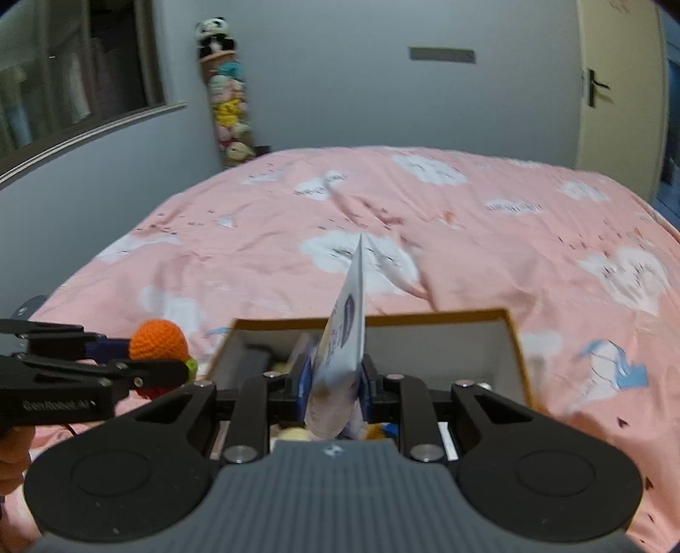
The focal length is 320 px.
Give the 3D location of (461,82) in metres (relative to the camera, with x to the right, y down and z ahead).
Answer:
(0.817, -1.322, 1.639)

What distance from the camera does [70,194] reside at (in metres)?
1.114

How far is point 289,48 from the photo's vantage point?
176.0cm

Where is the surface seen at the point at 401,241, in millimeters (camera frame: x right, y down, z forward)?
(126, -85, 598)

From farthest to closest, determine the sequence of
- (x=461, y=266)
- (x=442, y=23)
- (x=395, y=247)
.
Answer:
(x=442, y=23), (x=395, y=247), (x=461, y=266)

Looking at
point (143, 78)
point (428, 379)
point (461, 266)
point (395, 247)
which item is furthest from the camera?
point (143, 78)

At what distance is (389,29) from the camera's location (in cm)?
155.2

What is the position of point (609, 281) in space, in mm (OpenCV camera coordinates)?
(467, -8, 393)

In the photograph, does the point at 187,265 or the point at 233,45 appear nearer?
the point at 187,265

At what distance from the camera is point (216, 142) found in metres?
2.174

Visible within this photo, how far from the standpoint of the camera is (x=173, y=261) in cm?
57.2

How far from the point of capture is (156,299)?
495mm

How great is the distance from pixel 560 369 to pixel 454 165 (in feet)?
2.975

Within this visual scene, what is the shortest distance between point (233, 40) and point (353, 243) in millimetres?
2237

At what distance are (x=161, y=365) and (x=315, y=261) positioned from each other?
42.0 centimetres

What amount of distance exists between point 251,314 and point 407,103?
6.362 feet

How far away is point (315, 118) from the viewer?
80.59 inches

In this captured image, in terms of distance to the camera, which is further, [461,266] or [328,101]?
[328,101]

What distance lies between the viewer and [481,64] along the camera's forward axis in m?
1.523

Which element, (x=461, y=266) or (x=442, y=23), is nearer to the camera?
(x=461, y=266)

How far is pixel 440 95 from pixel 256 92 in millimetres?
1318

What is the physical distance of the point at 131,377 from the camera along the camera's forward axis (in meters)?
0.138

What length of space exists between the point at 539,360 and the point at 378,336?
0.189 meters
